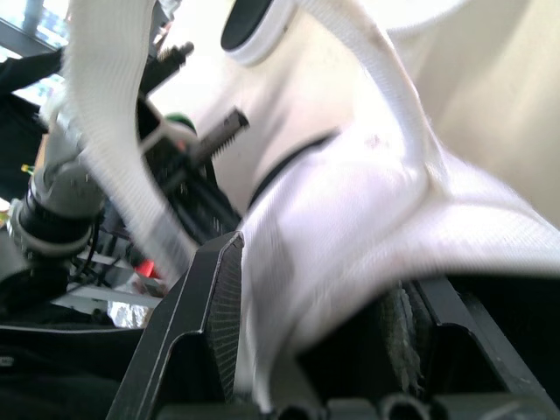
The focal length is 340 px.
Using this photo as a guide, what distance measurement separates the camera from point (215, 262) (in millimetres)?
73

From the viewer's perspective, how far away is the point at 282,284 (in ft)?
0.267

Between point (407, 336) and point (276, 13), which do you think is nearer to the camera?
point (407, 336)

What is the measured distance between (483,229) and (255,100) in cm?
26.6

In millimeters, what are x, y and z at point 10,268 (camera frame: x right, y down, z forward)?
(-235, 47, 292)

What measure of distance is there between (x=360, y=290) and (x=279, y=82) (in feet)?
0.806

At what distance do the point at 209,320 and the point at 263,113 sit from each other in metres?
0.244

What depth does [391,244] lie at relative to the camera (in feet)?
0.231

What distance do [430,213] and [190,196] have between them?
0.156 m

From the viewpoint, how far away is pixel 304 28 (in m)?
0.280

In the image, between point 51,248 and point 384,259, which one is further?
point 51,248

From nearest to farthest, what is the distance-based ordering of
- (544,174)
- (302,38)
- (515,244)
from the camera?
(515,244), (544,174), (302,38)

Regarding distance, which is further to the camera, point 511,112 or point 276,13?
point 276,13

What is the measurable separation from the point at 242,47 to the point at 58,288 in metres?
0.288

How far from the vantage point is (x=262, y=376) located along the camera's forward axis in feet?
0.246

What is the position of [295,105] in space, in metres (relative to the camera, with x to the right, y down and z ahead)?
(0.010, -0.079, 0.250)

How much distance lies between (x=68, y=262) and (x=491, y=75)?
0.354 metres

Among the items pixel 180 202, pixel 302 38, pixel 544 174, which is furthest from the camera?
pixel 302 38

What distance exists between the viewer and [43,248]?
28.5 cm

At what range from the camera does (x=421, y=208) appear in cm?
7.5

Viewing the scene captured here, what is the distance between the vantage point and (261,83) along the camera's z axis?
306mm

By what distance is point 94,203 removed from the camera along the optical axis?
0.891 feet

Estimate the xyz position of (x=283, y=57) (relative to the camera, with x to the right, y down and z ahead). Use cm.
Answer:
(0.1, -13.4, 29.2)
